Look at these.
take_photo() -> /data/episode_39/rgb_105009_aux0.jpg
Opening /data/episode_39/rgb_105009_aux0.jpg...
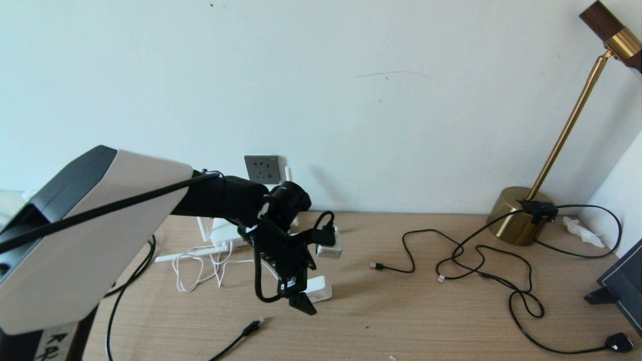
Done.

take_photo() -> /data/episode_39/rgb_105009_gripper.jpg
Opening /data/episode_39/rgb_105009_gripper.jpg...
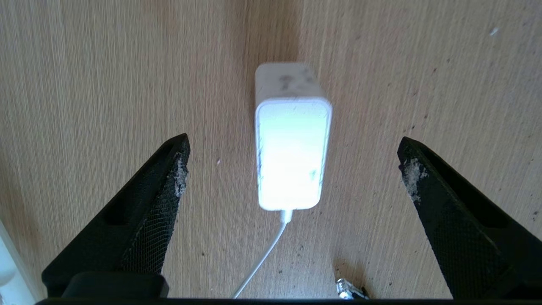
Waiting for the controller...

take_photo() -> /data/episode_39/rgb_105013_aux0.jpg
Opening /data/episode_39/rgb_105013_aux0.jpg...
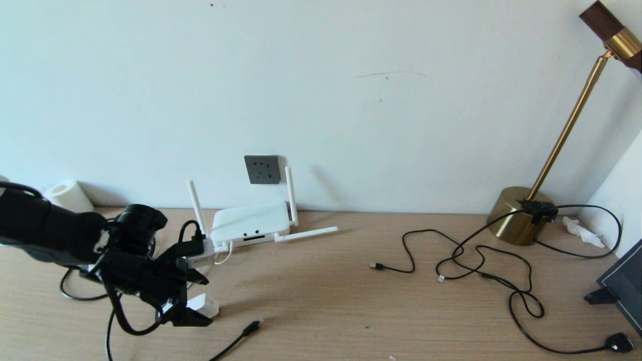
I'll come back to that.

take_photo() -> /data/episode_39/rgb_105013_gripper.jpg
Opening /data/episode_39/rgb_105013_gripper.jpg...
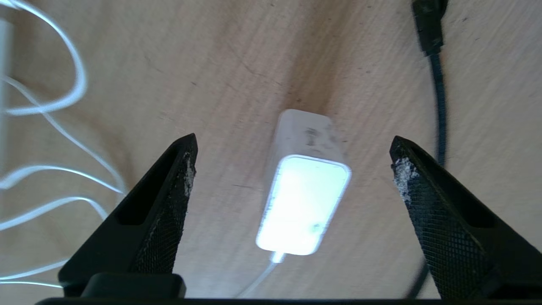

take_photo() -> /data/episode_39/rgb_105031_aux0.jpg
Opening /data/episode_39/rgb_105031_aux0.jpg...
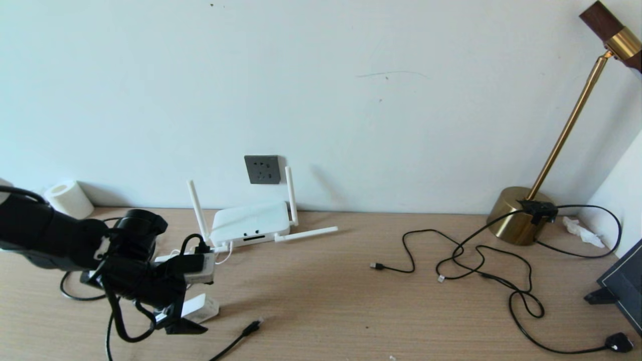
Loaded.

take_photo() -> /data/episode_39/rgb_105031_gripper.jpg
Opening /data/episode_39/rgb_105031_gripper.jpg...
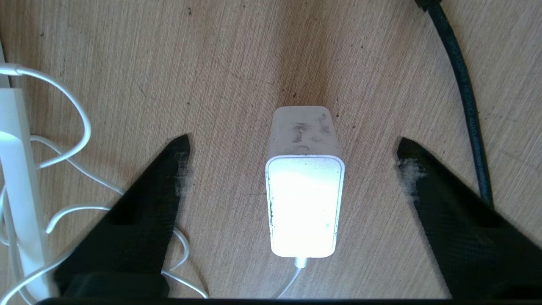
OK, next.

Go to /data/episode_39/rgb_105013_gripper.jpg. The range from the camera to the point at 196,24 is 13.9 cm.
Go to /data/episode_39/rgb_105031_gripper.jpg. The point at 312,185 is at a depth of 9.7 cm.
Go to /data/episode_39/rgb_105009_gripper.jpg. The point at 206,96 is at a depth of 18.2 cm.
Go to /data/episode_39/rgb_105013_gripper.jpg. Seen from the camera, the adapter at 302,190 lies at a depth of 10.8 cm.
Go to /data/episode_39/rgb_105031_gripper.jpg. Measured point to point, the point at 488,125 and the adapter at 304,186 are 11.3 cm apart.
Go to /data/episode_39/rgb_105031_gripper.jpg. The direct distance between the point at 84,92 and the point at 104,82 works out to 1.5 cm.
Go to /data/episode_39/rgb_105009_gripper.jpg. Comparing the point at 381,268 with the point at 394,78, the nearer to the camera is the point at 394,78.
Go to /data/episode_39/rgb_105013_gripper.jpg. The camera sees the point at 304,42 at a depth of 14.4 cm.
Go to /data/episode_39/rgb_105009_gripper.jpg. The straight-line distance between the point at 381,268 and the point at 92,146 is 23.1 cm.
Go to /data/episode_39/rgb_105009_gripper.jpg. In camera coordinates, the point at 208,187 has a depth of 19.7 cm.
